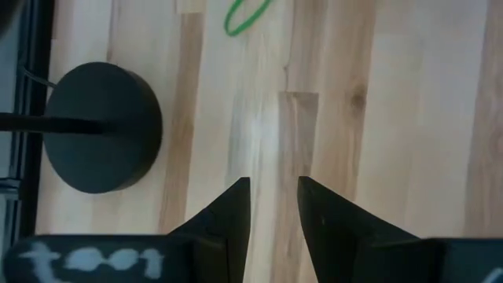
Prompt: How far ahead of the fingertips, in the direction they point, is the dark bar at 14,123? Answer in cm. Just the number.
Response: 10.8

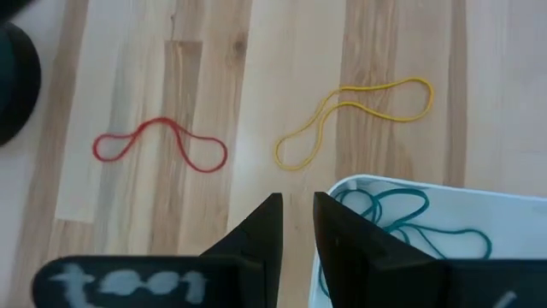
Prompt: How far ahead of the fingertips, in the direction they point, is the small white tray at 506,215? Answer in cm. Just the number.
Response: 9.2

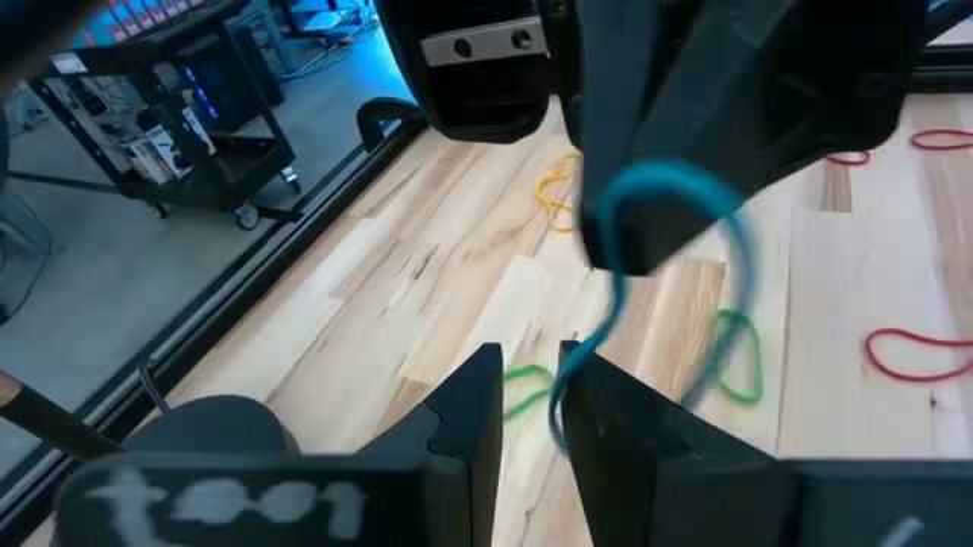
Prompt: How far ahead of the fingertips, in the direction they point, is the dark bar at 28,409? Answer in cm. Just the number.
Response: 10.1

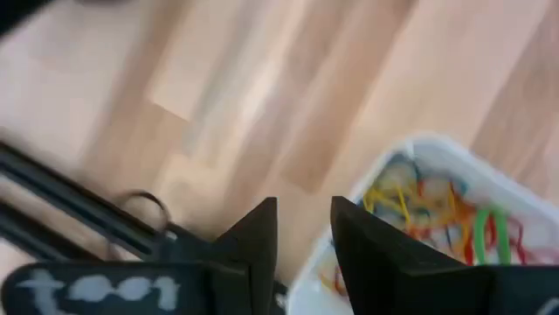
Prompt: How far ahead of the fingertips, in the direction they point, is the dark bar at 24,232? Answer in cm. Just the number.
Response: 12.6

